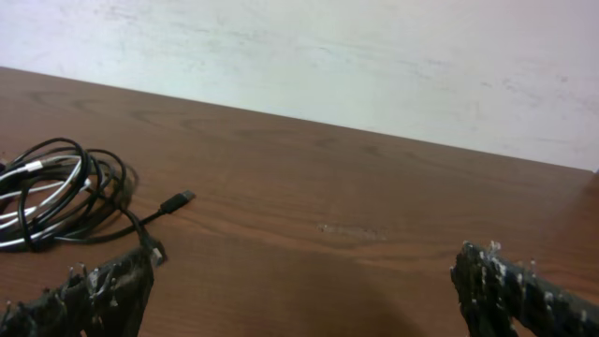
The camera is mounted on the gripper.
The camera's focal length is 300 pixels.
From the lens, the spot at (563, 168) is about 579 mm away.
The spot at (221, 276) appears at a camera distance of 282 mm.
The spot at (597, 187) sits 529 mm from the camera.
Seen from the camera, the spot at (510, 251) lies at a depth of 361 mm.
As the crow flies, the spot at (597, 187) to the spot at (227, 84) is 698 mm.
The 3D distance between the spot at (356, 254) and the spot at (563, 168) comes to 525 mm.
